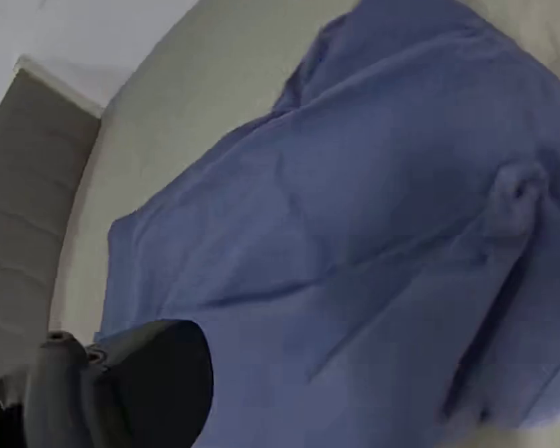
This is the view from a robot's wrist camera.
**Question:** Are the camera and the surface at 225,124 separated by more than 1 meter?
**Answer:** No

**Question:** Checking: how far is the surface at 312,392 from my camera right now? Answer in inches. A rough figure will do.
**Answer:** Approximately 10 inches.

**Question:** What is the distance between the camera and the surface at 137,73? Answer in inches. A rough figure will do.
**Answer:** I'd estimate 44 inches.

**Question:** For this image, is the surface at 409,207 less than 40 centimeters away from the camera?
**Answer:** Yes

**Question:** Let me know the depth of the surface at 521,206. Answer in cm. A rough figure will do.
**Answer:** The camera is 18 centimeters from the surface at 521,206.

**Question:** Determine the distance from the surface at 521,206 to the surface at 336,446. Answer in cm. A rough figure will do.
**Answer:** Roughly 19 centimeters in a straight line.

